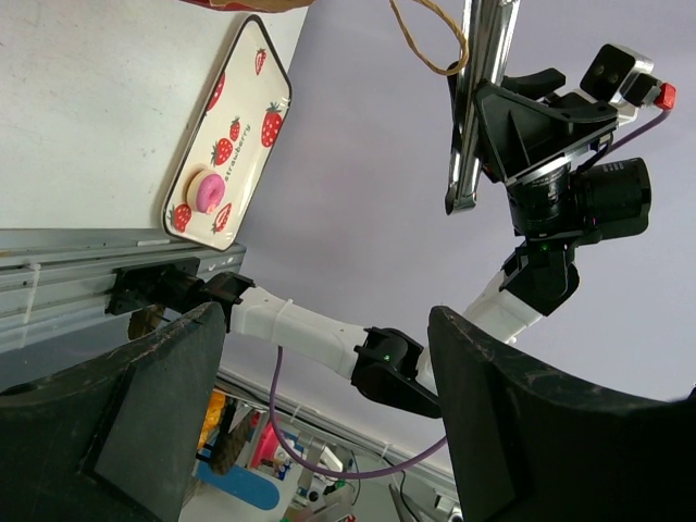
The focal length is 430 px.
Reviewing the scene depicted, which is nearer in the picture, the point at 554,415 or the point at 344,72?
the point at 554,415

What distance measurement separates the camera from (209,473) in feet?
7.981

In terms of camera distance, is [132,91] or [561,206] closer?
[561,206]

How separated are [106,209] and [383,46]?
24.30 inches

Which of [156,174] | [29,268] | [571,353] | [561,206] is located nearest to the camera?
[561,206]

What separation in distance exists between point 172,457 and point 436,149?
2.710ft

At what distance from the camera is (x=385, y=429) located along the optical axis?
0.930 meters

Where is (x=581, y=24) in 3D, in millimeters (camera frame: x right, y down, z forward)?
(440, -440, 770)

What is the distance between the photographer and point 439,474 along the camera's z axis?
0.889 meters

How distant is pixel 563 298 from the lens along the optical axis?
1.461ft

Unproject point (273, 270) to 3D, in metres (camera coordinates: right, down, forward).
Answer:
(-0.148, 0.011, 0.950)

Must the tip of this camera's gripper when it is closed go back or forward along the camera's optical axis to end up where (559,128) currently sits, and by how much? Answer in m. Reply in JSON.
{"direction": "forward", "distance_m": 0.188}

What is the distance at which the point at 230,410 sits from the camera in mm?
1209

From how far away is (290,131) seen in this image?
90.1 cm

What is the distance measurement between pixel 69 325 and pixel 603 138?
1.988ft

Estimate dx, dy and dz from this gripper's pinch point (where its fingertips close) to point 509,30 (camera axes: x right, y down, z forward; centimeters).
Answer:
(12.1, -17.7, 13.9)

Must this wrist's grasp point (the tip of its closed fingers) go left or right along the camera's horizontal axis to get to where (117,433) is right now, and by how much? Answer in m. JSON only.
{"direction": "left", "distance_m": 0.036}

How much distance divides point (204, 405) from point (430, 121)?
32.07 inches

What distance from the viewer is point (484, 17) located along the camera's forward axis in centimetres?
28.7

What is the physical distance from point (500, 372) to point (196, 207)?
2.069ft

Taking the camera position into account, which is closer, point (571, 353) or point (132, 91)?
point (132, 91)

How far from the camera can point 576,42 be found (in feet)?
2.541

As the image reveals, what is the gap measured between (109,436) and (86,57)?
454mm

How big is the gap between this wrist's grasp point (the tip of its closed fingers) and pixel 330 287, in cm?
78.0

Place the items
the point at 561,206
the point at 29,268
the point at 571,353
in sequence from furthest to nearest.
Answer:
the point at 571,353
the point at 29,268
the point at 561,206

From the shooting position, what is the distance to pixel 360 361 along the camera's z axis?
56.1 cm

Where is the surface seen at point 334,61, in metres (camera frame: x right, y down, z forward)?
(-0.012, -0.415, 0.865)
